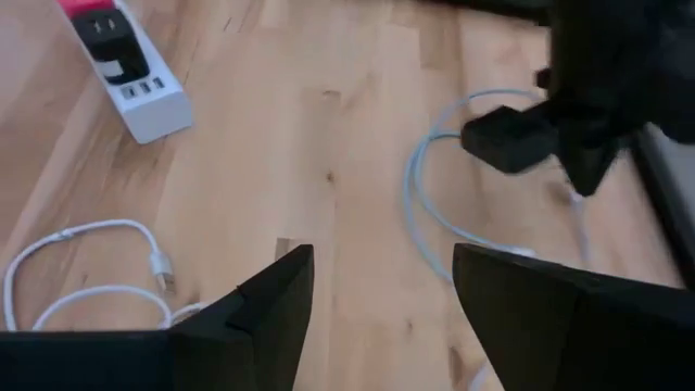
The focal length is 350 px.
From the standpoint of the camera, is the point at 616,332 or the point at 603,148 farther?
the point at 603,148

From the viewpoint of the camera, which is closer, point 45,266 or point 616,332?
point 616,332

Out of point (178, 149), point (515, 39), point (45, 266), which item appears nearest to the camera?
point (45, 266)

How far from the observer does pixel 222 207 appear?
0.897ft

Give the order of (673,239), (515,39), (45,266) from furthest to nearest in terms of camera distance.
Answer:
(515,39) > (673,239) > (45,266)

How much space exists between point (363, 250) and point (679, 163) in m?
0.35

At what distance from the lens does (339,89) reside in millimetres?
349

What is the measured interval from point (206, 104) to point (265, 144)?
67mm

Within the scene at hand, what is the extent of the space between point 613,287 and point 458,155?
288 mm

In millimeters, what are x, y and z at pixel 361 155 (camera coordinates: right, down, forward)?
(12, -37, 318)

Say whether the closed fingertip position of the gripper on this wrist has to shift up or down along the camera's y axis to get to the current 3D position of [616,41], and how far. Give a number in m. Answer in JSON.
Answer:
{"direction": "up", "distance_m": 0.104}

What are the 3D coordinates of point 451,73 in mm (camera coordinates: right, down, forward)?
(114, -137, 389)

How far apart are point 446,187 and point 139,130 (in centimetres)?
25.9

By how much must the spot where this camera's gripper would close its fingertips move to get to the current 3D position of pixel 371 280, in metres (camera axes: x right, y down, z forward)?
(0.008, 0.045, 0.159)

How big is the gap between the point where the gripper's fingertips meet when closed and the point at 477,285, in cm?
3.0

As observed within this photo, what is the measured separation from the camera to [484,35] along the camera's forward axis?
43.0 centimetres

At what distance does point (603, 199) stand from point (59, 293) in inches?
18.08

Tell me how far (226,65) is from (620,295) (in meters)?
0.35

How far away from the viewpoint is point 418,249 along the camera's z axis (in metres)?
0.29

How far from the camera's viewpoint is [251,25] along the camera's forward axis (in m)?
0.37

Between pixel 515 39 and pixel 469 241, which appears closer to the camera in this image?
pixel 469 241

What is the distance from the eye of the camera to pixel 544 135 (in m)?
0.20

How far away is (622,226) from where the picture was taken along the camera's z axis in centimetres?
33.3

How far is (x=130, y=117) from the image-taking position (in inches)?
10.29

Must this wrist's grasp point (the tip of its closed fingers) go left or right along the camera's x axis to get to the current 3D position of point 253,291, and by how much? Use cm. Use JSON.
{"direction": "left", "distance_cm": 3.0}

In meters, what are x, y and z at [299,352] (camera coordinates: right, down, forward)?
(-0.012, 0.038, 0.086)

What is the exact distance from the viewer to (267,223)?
0.27 meters
